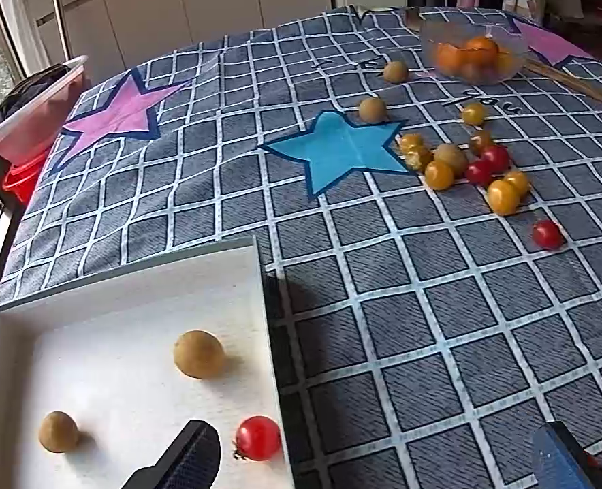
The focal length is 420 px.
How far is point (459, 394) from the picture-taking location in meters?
0.192

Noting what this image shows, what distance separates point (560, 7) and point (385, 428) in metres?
2.265

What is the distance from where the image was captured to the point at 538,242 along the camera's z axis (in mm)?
245

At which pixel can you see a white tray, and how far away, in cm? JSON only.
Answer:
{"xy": [126, 313], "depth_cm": 26.2}

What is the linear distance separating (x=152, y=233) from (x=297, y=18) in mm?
1566

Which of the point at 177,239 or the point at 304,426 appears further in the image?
the point at 177,239

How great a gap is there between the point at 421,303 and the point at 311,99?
274mm

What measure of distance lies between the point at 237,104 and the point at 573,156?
1.125 ft

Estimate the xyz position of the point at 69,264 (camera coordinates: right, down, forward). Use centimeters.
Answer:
(-19.5, 0.9, 31.3)

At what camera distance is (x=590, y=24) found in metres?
1.653

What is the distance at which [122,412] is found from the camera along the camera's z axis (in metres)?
0.213

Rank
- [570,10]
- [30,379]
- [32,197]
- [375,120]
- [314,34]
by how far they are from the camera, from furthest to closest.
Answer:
1. [570,10]
2. [314,34]
3. [32,197]
4. [375,120]
5. [30,379]

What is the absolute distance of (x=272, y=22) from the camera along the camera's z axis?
1559mm

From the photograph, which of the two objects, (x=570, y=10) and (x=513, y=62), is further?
(x=570, y=10)

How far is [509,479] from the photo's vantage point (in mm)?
156

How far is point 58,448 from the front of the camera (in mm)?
188

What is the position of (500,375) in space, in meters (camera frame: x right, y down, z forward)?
(0.104, 0.068, 0.194)

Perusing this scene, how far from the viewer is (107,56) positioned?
1.452 m
